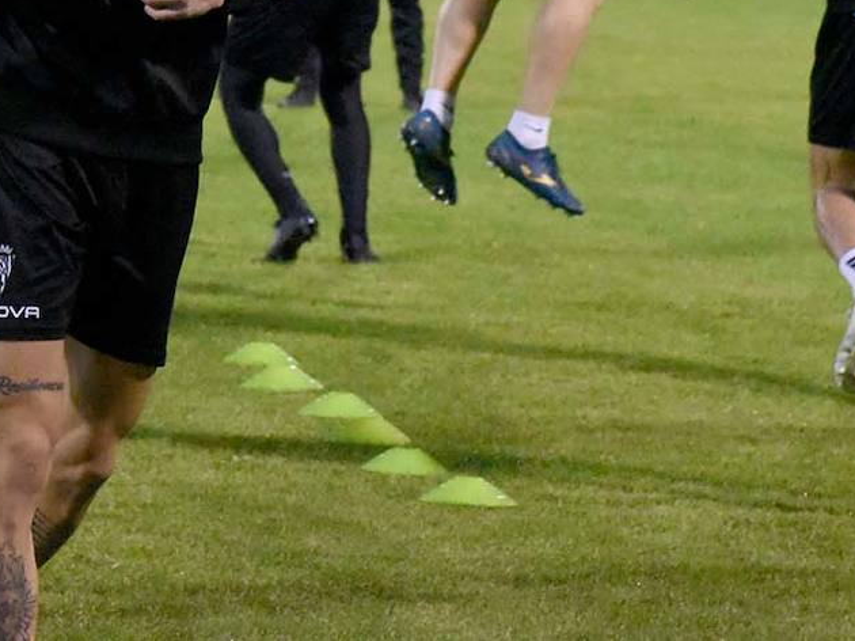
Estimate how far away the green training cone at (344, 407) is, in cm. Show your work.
Opposite edges: (301, 409), (378, 413)
Actual span: about 23.4 cm
Apparent span = sqrt((378 - 301)^2 + (413 - 409)^2) = 77 px
Focal length: about 5800 px
Distance = focal length * actual span / apparent span = 5800 * 23.4 / 77 = 1762.6 cm
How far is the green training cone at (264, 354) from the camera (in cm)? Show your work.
Opposite edges: (224, 361), (295, 361)
Actual span: about 23.6 cm
Apparent span = 295 - 224 = 71 px
Distance = focal length * actual span / apparent span = 5800 * 23.6 / 71 = 1927.9 cm
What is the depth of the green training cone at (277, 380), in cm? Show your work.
Opposite edges: (242, 385), (321, 385)
Actual span: about 25.1 cm
Apparent span = 321 - 242 = 79 px
Distance = focal length * actual span / apparent span = 5800 * 25.1 / 79 = 1842.8 cm
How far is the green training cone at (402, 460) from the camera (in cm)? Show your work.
Opposite edges: (364, 463), (442, 469)
Actual span: about 21.9 cm
Apparent span = sqrt((442 - 364)^2 + (469 - 463)^2) = 78 px
Distance = focal length * actual span / apparent span = 5800 * 21.9 / 78 = 1628.5 cm
